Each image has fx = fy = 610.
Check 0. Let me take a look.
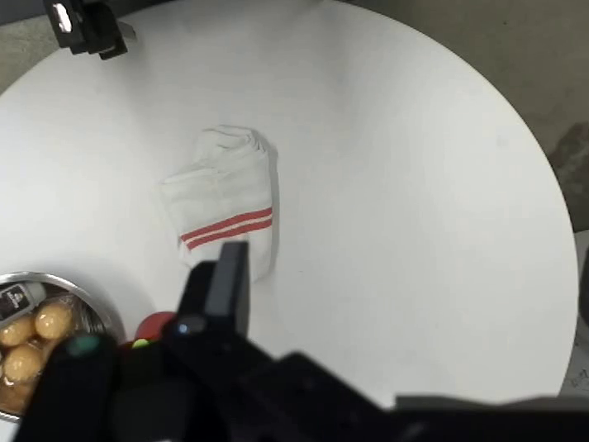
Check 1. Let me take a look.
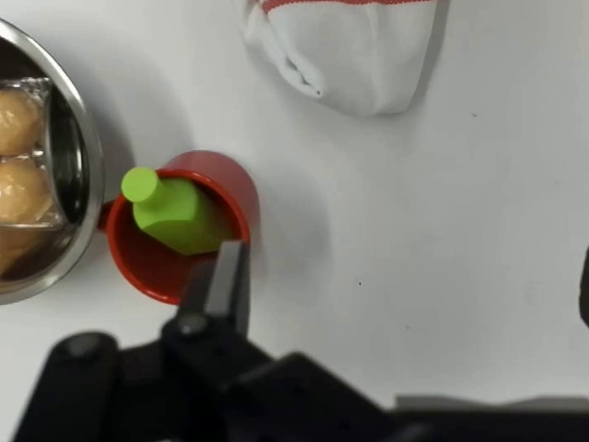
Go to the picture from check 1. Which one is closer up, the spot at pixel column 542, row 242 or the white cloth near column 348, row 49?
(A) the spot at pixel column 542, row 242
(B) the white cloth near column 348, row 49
B
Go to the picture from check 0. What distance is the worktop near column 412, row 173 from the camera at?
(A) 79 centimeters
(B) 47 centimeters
A
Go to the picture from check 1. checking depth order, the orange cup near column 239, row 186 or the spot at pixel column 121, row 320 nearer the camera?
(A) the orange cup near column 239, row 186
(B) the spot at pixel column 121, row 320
A
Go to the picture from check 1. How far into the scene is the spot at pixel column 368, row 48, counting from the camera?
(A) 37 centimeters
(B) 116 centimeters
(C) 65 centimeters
A
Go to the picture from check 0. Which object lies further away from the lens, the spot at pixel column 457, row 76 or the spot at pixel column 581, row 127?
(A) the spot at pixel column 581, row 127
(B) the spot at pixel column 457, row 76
A
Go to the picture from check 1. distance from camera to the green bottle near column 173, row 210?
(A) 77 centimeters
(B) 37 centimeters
B
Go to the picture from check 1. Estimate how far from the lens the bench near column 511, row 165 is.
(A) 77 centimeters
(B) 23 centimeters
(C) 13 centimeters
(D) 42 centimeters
D
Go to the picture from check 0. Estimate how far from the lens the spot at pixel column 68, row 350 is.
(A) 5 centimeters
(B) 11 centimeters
B
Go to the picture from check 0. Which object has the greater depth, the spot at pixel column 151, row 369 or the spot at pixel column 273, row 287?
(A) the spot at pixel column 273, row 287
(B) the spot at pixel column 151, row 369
A
